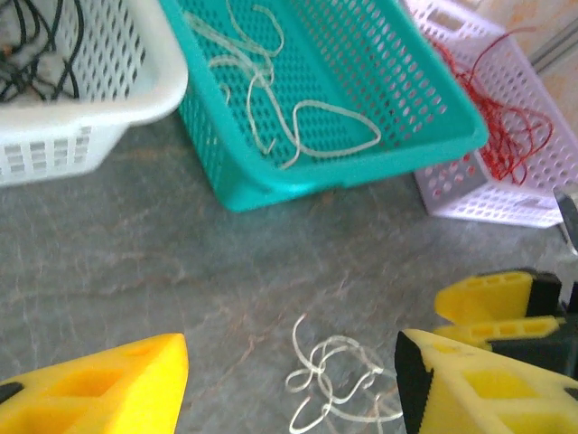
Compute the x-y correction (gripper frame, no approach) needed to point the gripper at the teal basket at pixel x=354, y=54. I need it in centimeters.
It's 7.1 centimeters to the right and 6.4 centimeters up in the gripper's frame.
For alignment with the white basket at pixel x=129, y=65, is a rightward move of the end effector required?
No.
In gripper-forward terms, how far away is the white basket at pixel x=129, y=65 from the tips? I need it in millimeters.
Approx. 156 millimeters.
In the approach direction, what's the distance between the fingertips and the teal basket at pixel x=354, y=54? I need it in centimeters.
About 36.5 centimeters, forward only.
